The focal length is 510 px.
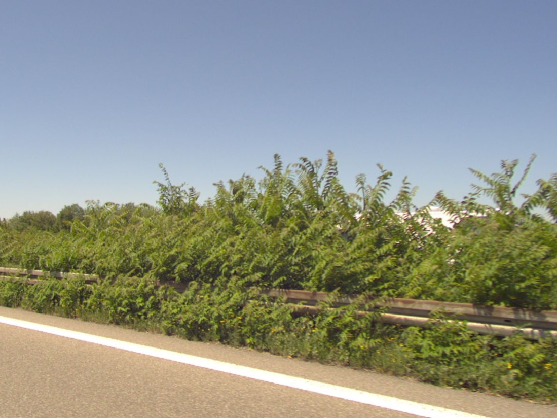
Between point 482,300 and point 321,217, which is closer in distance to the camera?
point 482,300

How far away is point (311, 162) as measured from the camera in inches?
335

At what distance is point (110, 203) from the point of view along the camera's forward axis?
10.9 m

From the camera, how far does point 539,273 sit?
549 centimetres

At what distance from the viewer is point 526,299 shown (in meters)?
5.42

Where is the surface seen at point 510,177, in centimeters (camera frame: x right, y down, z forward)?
(280, -37, 681)

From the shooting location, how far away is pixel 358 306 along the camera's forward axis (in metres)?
6.04

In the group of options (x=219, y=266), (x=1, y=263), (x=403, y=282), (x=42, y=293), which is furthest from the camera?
(x=1, y=263)

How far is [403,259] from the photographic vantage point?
6.69 metres

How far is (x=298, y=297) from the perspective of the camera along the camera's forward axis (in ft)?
21.8

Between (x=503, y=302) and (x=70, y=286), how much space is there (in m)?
6.83

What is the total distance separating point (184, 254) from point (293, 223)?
66.5 inches

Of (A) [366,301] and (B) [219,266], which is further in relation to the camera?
(B) [219,266]

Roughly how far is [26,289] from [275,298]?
5548 millimetres

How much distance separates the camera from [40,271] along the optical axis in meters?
9.87

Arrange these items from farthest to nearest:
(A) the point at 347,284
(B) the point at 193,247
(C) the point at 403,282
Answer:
(B) the point at 193,247, (A) the point at 347,284, (C) the point at 403,282

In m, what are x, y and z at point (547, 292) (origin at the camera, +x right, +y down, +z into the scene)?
(2.57, 0.80, 5.39)

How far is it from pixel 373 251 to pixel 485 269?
2.01 metres

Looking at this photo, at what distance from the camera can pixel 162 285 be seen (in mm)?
7838

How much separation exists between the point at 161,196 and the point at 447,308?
569 centimetres

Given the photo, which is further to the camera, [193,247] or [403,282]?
[193,247]

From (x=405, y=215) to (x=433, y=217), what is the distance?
484 mm

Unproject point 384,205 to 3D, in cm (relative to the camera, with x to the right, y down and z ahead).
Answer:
(150, -5, 768)
